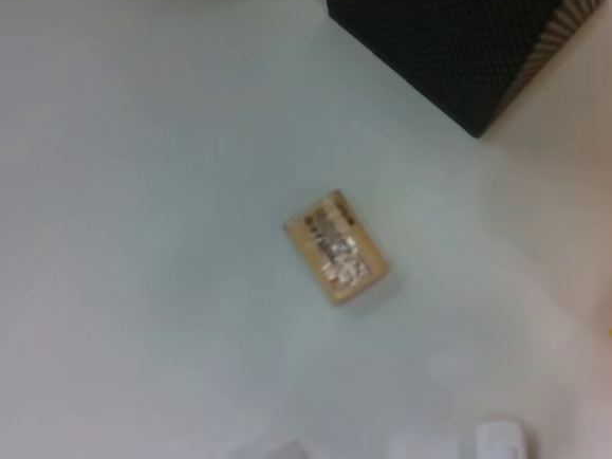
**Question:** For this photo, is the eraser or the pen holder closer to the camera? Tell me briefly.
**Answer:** The pen holder is nearer.

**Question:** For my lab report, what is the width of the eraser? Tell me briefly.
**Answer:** 2.1 cm, roughly.

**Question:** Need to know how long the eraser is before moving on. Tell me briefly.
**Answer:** 3.2 cm.

